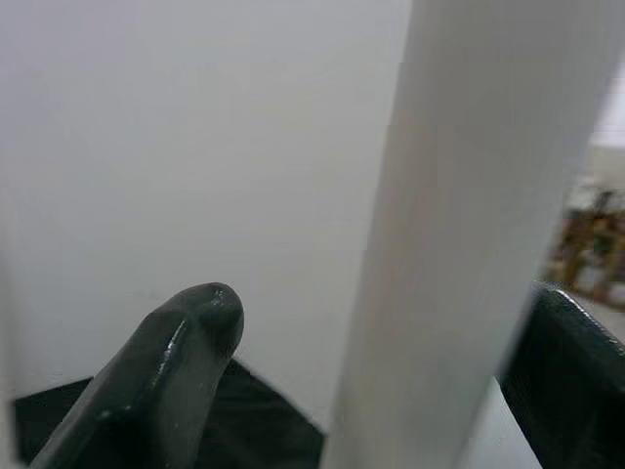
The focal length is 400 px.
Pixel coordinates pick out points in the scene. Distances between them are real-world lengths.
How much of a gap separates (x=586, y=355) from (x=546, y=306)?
11 millimetres

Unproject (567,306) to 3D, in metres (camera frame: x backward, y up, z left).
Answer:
(-0.073, -0.013, -0.047)

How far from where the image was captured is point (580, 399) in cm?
6.4

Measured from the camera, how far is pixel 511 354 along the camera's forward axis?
0.076 metres

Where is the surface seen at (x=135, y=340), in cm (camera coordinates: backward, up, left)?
(-6.8, -1.8, 3.0)

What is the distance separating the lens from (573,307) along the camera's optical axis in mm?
74

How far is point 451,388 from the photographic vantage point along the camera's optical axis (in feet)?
0.250

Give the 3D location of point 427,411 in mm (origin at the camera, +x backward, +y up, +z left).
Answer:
(-80, -36, -23)

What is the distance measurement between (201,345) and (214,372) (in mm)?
12

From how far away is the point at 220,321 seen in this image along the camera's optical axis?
8.4cm

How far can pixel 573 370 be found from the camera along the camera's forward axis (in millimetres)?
66

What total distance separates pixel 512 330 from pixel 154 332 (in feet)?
0.214

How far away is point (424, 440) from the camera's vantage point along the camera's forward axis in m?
0.084

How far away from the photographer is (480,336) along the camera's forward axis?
73mm

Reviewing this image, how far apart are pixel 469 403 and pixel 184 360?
0.055m

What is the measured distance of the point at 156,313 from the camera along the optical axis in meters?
0.074
